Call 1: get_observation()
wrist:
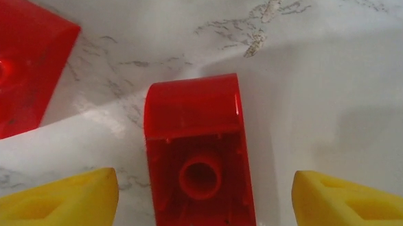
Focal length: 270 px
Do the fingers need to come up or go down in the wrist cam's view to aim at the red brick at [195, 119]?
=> up
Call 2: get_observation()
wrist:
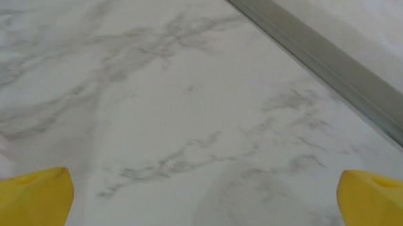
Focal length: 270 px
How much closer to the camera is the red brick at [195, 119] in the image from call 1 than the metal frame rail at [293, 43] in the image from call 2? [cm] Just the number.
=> 20.9
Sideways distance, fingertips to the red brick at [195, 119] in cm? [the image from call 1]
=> 0.3 left
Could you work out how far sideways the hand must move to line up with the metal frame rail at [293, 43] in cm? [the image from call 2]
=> 9.5 right
